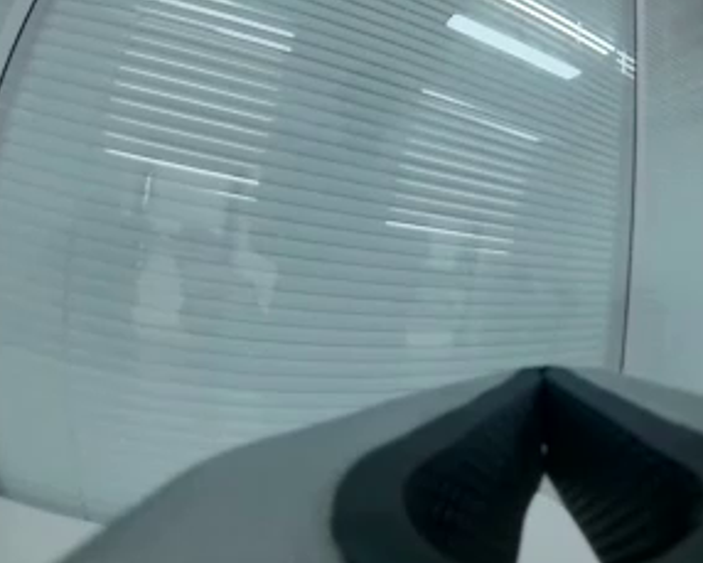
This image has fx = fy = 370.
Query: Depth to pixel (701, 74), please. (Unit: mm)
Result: Pixel (701, 74) sits about 799 millimetres away.
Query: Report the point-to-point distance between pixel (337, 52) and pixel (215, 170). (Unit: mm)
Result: Approximately 308 millimetres.
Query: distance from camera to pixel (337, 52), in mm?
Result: I'd say 650 millimetres.
